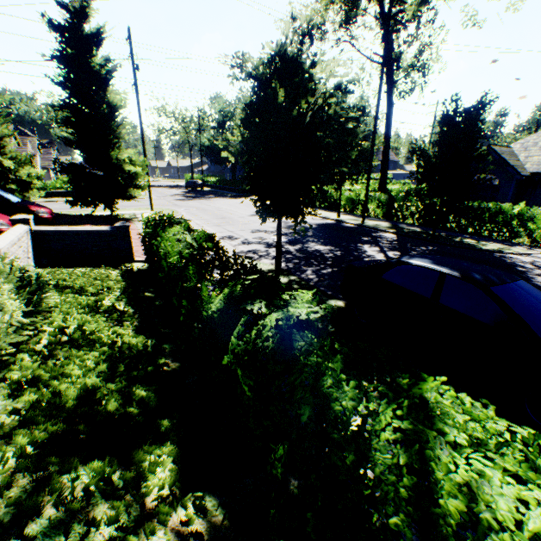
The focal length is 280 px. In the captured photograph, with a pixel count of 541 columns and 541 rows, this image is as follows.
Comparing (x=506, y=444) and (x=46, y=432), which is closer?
(x=506, y=444)

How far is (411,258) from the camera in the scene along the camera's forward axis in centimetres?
525

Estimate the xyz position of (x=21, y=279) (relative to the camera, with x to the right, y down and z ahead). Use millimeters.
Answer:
(-3650, 130, 4075)

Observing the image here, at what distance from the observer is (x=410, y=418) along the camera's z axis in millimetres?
1790

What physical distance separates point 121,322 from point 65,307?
0.94 metres

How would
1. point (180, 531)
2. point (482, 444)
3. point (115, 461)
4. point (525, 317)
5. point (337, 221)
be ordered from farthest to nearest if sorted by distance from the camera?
point (337, 221), point (525, 317), point (115, 461), point (180, 531), point (482, 444)

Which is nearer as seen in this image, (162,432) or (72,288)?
(162,432)

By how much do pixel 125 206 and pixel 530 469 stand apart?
2886 cm

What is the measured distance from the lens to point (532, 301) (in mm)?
4082

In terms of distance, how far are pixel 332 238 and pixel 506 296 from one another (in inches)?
410

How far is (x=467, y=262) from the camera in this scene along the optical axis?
5183 millimetres

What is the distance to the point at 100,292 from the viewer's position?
614 cm

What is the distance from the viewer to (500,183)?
20853 millimetres

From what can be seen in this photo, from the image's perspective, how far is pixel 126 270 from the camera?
8.30m

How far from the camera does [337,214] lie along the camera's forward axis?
65.4 ft

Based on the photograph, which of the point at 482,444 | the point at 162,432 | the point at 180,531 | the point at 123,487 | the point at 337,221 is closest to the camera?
the point at 482,444

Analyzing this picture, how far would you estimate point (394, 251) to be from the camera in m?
11.9

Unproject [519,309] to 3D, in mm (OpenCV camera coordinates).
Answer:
(3497, 549, 3852)

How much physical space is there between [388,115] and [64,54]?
21.4 metres

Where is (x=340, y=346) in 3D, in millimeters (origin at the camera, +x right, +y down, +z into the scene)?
(632, 684, 2473)

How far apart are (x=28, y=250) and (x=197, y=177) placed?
64.9 m

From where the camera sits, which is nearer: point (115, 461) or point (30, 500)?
point (30, 500)

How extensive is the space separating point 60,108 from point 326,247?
53.6ft
